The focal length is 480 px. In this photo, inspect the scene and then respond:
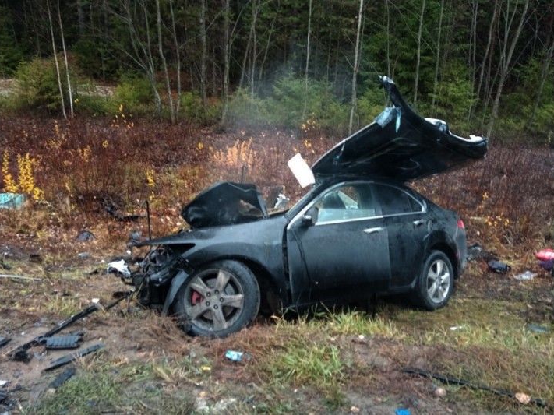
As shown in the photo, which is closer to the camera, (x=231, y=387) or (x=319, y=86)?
(x=231, y=387)

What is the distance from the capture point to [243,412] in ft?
10.6

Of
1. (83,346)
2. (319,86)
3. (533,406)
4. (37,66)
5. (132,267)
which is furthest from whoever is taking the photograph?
(319,86)

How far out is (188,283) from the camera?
15.3 ft

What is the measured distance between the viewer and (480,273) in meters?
7.55

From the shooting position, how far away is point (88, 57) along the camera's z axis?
1148 inches

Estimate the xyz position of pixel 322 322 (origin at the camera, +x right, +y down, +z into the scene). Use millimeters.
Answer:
(469, 1195, 4920)

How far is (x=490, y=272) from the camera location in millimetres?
7610

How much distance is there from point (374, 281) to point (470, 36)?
24.3 m

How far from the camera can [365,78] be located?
24.6 metres

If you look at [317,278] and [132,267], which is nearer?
[317,278]

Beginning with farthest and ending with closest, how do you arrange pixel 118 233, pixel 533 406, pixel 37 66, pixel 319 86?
pixel 319 86
pixel 37 66
pixel 118 233
pixel 533 406

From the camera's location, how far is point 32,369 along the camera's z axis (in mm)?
3861

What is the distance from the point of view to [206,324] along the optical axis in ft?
15.3

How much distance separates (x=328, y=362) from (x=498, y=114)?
23.4 m

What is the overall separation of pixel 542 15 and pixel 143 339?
1101 inches

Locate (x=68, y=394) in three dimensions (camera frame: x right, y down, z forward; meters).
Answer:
(-1.48, 1.33, 3.41)

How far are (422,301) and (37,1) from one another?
23384 mm

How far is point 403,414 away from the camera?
10.5 ft

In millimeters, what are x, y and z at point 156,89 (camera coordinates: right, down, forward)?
(-4895, -4772, 19328)

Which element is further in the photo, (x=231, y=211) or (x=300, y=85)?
(x=300, y=85)

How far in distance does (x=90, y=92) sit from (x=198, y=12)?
6.68 meters

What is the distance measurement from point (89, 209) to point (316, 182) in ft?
17.2
